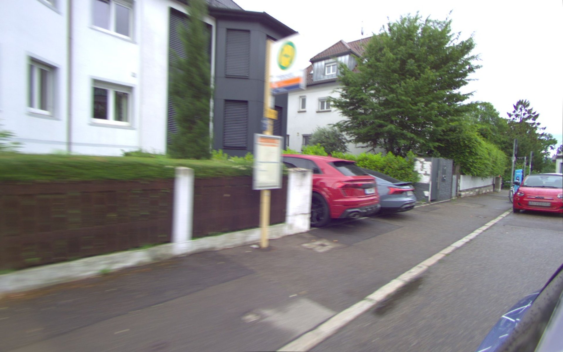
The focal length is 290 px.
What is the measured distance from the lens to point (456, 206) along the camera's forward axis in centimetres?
1142

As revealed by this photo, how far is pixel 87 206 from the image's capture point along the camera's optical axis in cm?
353

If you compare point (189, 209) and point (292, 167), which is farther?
point (292, 167)

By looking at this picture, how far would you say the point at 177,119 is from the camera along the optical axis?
582 centimetres

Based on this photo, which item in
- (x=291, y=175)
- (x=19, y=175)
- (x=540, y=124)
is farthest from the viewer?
(x=540, y=124)

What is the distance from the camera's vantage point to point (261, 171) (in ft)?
16.0

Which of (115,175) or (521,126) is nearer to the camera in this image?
(115,175)

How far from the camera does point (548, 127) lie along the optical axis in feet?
194

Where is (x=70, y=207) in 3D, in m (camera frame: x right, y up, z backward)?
(-2.33, -0.37, -3.28)

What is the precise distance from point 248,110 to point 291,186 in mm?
8360

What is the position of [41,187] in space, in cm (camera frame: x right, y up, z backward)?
(-252, -16, -310)

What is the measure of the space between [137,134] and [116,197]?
8.39m

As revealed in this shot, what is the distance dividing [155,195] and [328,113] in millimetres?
20111

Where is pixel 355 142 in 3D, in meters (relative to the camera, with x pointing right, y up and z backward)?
(5.01, 1.86, -18.68)

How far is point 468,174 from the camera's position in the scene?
16.5m

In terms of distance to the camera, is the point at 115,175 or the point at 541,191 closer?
the point at 115,175

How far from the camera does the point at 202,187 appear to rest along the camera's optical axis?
4866mm

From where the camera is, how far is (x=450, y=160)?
1384 cm

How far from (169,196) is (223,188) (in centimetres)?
90

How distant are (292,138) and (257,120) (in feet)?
39.5

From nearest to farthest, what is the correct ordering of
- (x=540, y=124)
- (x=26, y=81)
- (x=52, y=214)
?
(x=52, y=214), (x=26, y=81), (x=540, y=124)

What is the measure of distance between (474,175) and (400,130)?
711 centimetres

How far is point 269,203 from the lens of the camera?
503 centimetres
